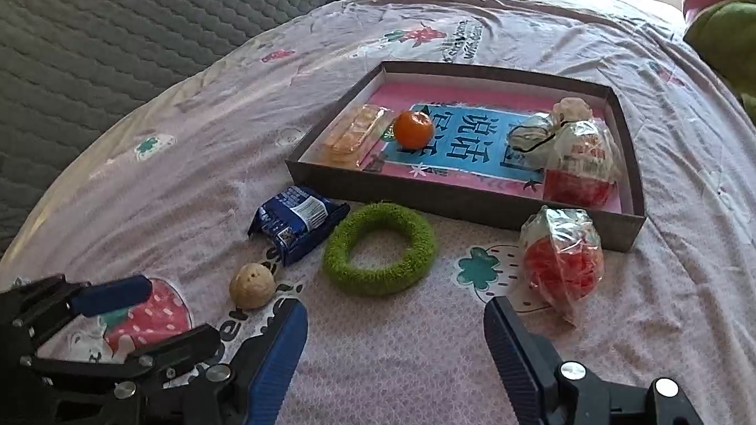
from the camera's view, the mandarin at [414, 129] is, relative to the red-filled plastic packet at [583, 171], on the left.
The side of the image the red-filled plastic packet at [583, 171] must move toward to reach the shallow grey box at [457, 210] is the left.
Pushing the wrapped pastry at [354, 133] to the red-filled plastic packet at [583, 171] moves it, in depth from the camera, closer
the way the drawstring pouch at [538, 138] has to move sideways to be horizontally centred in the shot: left.
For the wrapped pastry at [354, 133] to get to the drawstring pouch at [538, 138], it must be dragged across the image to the right.
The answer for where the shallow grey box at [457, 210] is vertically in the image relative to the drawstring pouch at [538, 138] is down.
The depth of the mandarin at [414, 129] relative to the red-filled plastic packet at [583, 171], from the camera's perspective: farther.
